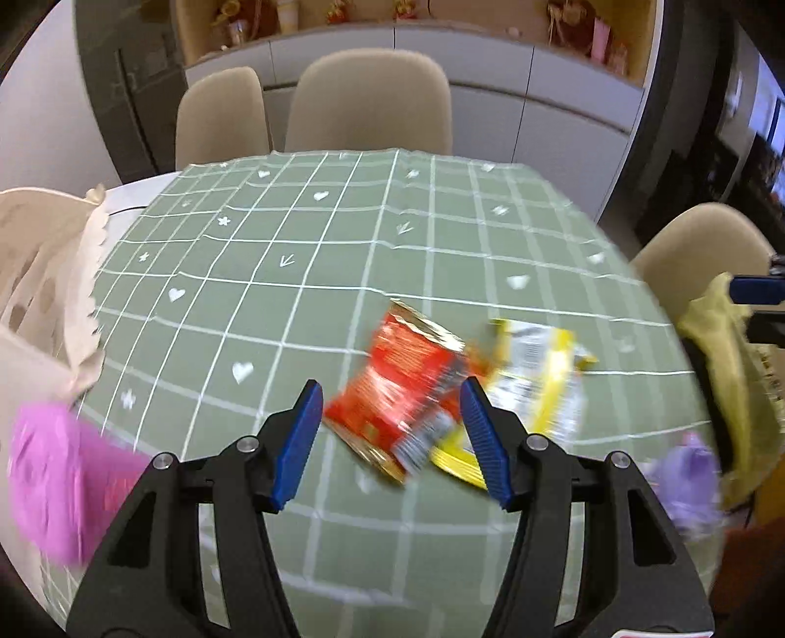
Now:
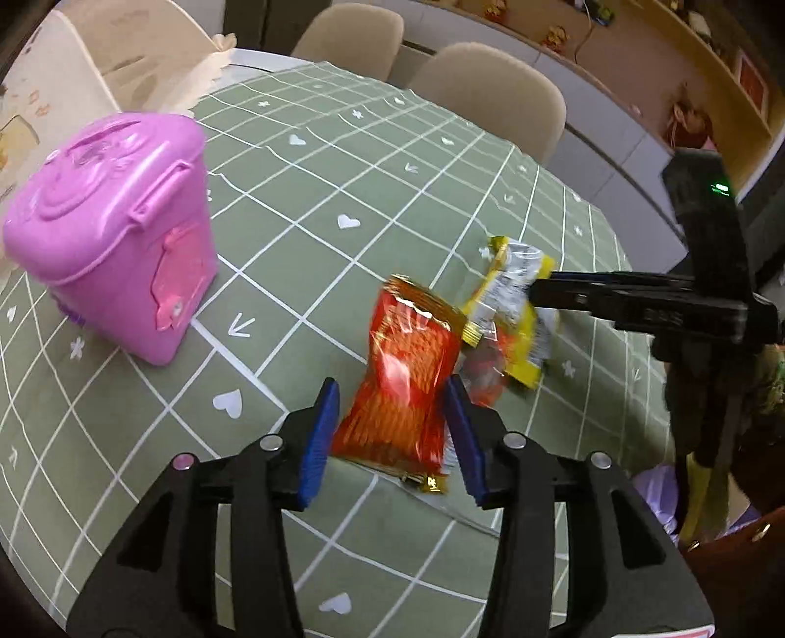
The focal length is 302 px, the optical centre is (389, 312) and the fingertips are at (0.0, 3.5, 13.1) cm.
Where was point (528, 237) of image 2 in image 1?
[436, 265]
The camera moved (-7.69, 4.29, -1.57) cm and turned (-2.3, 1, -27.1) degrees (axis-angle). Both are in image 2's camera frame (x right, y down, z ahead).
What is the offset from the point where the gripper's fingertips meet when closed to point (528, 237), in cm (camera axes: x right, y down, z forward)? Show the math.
Match in image 1: (436, 265)
Lens distortion: too large to triangulate
Depth by eye: about 24.7 cm
Right of the camera: about 12.6 cm
Down from the camera: about -6.8 cm
Offset = (right, down, depth) - fingertips = (12.6, -6.8, 24.7) - (0.0, 3.5, 13.1) = (12.6, -10.3, 11.6) cm
Between the fingers? no
